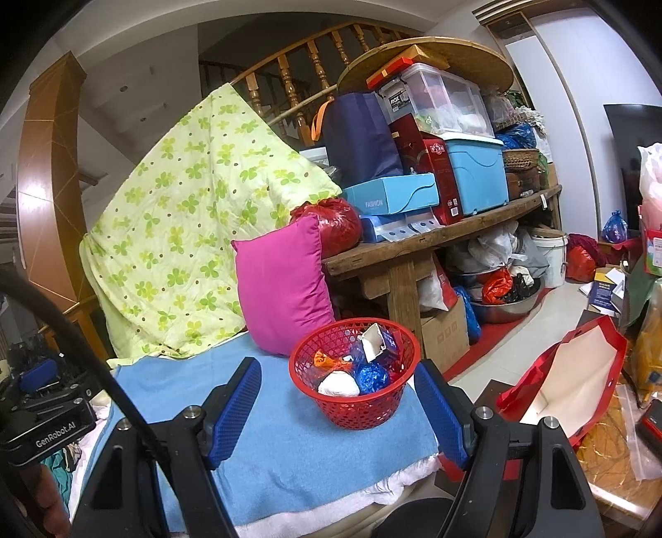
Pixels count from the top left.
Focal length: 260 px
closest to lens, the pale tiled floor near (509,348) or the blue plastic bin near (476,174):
The blue plastic bin.
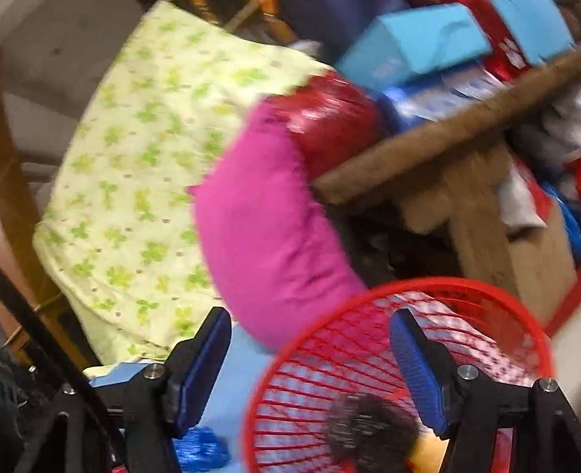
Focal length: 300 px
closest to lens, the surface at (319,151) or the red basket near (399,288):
The red basket near (399,288).
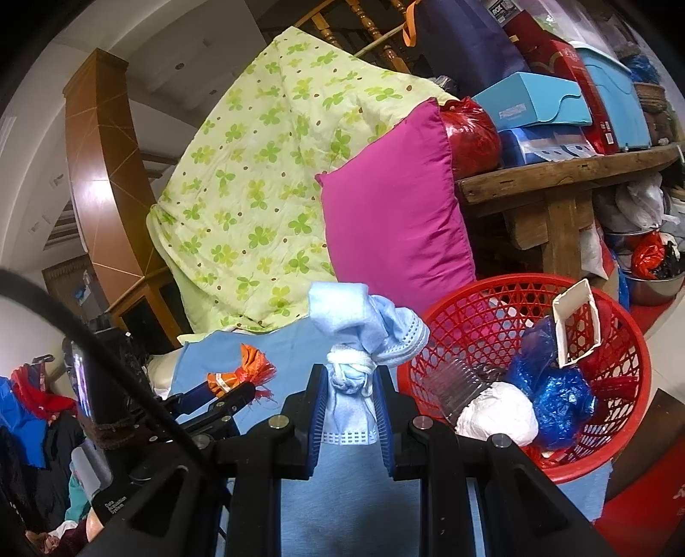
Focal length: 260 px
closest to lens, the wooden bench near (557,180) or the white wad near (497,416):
The white wad.
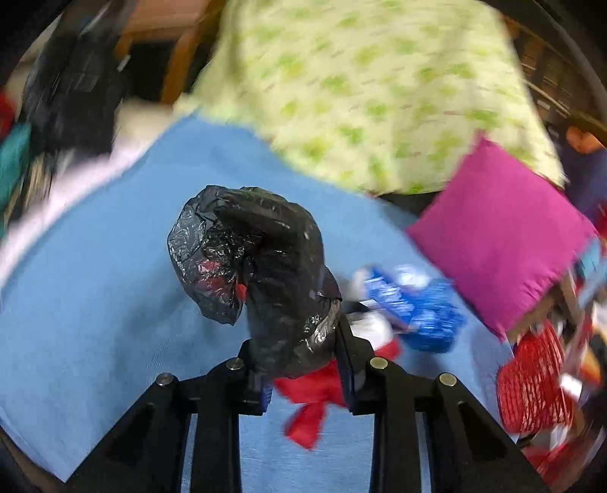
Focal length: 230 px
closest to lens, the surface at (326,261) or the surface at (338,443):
The surface at (338,443).
